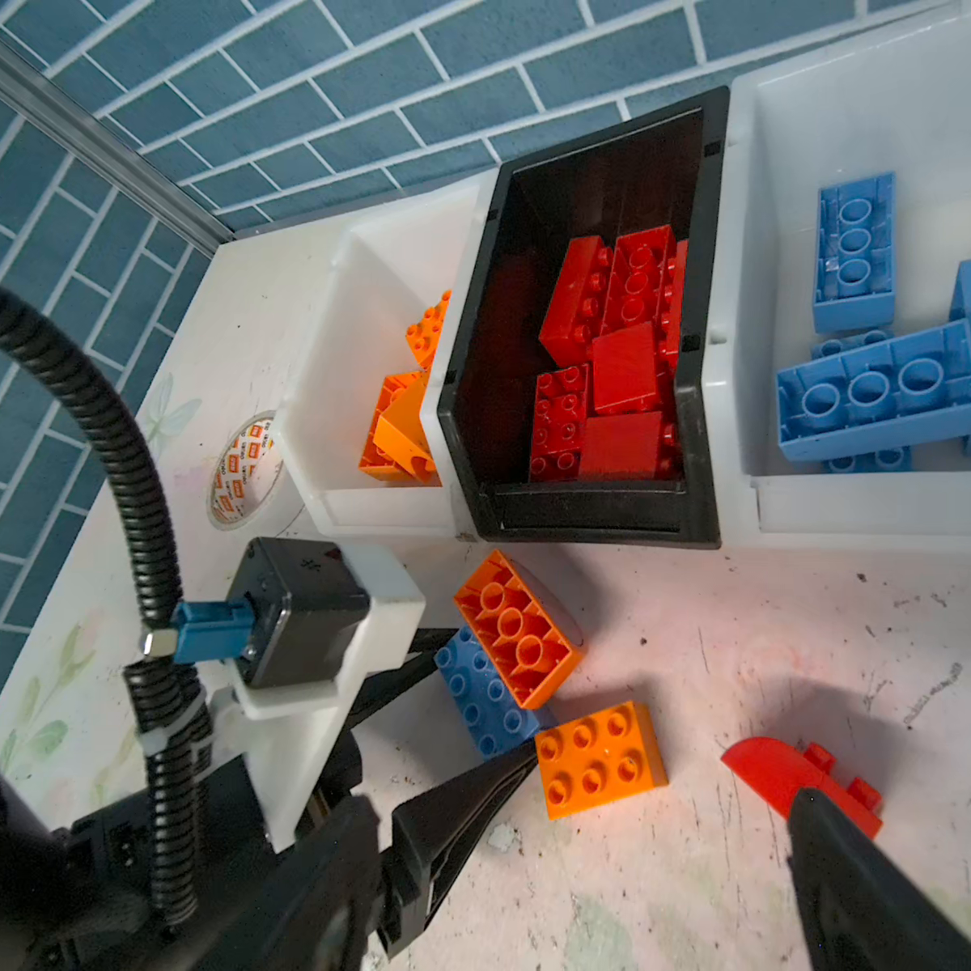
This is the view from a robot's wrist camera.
(1) If someone looks at this photo as it is, which side, left or right, should they search for the blue lego at (x=854, y=231)?
Solution: Right
(2) If the blue lego at (x=854, y=231) tows the orange brick at (x=600, y=763) behind it, which way is the pair heading in the image, right or left?
Solution: Right
